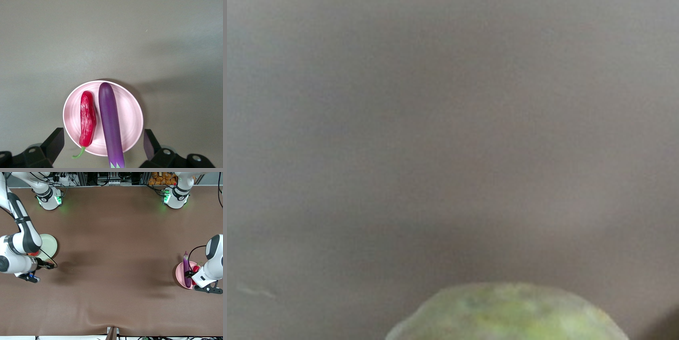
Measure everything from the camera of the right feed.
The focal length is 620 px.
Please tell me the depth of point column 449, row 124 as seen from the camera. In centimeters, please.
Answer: 25.3 cm.
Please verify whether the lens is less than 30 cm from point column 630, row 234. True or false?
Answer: true
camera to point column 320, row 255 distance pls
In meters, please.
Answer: It's 0.281 m away.
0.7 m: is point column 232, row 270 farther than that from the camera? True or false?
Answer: false
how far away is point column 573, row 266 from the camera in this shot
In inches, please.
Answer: That's 10.5 in.
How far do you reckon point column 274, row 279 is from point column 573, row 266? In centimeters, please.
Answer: It comes to 13.5 cm.
